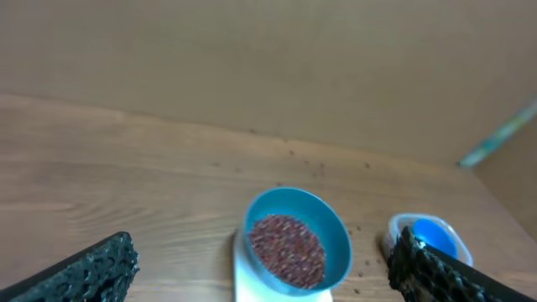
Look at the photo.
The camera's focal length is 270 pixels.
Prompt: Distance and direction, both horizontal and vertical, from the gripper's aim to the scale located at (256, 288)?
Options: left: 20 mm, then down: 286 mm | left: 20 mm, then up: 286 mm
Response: left: 20 mm, then down: 286 mm

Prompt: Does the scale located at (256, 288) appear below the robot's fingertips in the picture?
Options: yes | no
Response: yes

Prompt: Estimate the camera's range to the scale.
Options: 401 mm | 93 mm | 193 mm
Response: 401 mm

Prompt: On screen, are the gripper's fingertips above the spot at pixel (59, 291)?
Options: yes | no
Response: yes

